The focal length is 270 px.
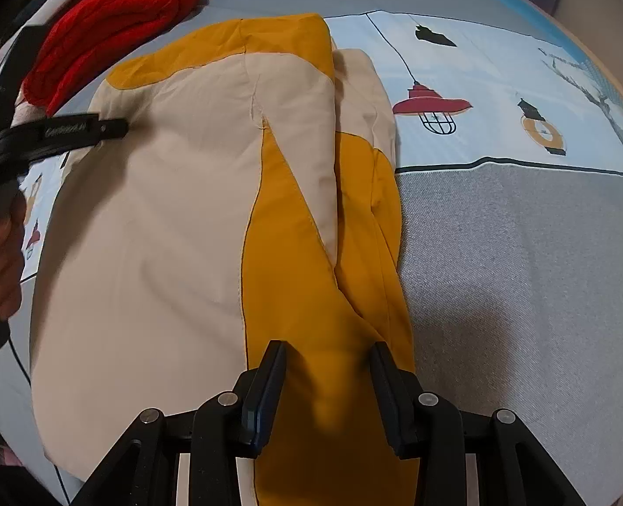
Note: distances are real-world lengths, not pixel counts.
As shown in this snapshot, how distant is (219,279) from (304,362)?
0.225 ft

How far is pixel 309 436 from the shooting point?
91 millimetres

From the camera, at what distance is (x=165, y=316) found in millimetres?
146

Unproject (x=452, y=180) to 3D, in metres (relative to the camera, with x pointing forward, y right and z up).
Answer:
(0.178, 0.105, 0.056)

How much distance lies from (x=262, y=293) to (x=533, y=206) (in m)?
0.211

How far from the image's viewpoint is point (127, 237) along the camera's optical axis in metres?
0.164

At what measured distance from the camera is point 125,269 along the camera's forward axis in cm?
15.8

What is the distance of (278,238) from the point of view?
4.91 inches

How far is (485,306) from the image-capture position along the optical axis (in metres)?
0.146

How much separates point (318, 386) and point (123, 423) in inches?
6.50

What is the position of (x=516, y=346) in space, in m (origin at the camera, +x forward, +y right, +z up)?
(0.133, 0.135, -0.059)

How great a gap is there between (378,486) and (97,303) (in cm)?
21.8

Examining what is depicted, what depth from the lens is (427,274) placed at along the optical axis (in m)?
0.159

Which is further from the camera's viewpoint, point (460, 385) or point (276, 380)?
point (460, 385)

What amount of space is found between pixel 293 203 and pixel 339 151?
4.3 centimetres

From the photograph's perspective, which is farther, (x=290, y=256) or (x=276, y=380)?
(x=290, y=256)

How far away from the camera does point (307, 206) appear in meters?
0.127

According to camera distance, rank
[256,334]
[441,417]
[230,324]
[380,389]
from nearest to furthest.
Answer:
1. [441,417]
2. [380,389]
3. [256,334]
4. [230,324]

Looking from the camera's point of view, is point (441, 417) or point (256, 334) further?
point (256, 334)

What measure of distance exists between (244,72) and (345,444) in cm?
21.7

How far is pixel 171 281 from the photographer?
15.0 cm

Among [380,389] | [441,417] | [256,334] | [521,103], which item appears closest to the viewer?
[441,417]

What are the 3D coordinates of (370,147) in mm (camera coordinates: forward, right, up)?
(145, 33, 61)
